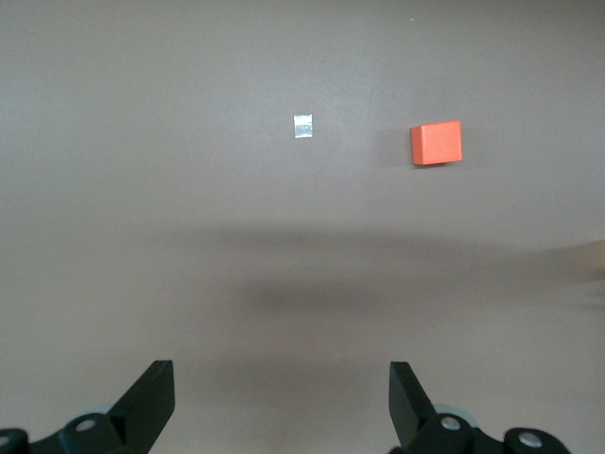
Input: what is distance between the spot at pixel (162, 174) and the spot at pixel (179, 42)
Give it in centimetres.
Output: 17.8 centimetres
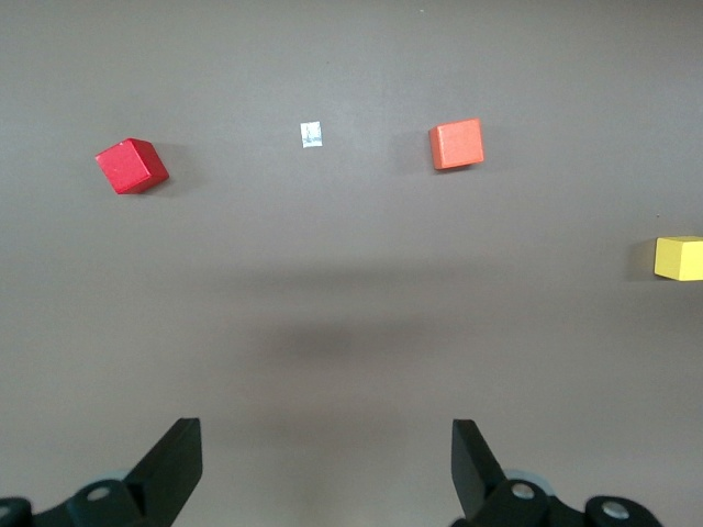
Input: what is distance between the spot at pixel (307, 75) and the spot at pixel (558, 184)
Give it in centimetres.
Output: 34.7 centimetres
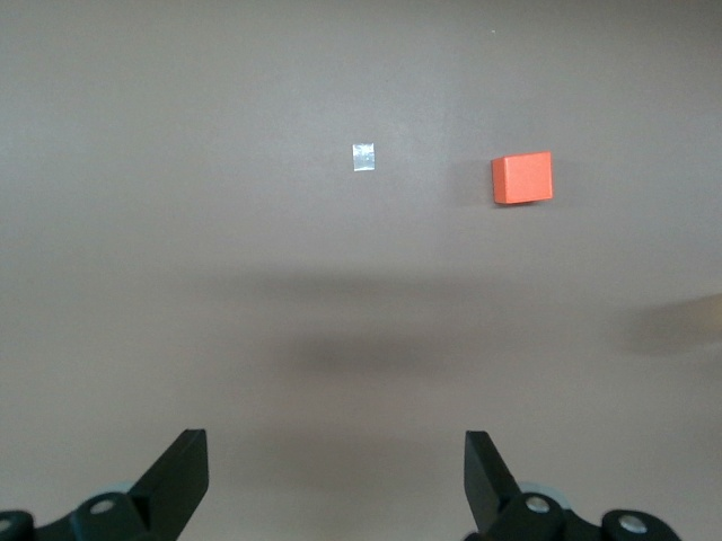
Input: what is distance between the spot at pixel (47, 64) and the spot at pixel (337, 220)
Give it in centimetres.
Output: 37.0 centimetres
